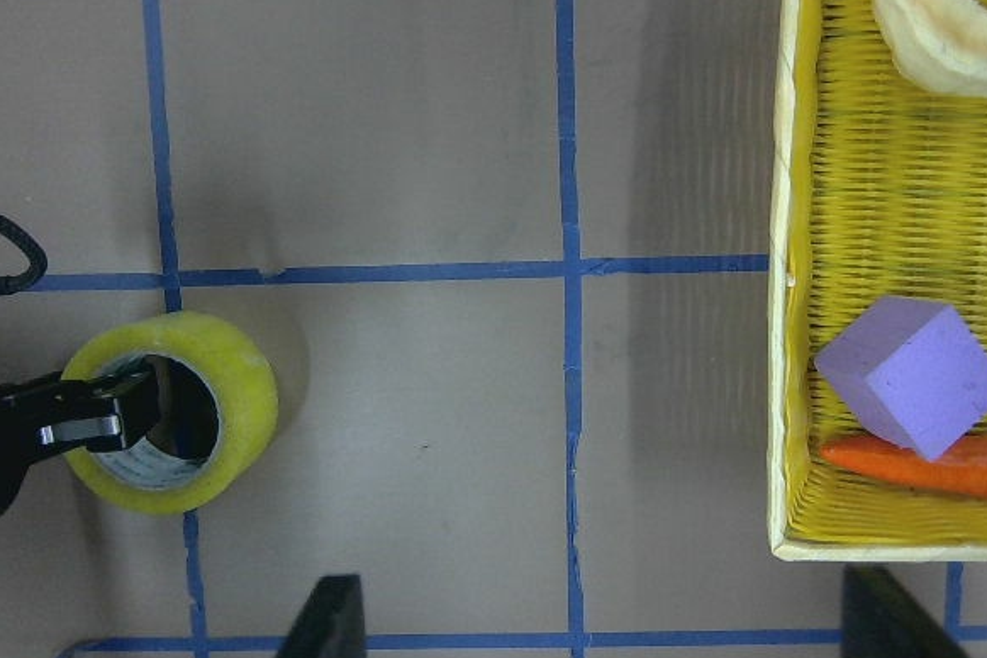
Where does the tape at (150,480) sit laterally compared with the fingertips?
23.9 cm left.
In the approach direction, what's the distance between the fingertips and the tape at (150,480)?
28.4 cm.
